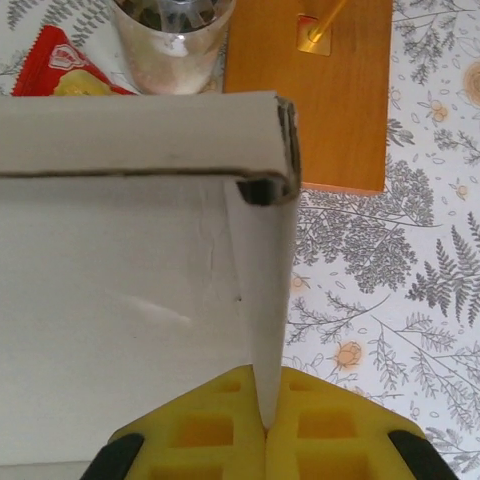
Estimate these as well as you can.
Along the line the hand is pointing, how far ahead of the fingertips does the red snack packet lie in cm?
roughly 18 cm
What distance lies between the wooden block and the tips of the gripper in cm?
roughly 24 cm
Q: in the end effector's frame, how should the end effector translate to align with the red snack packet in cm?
left 12 cm, up 7 cm
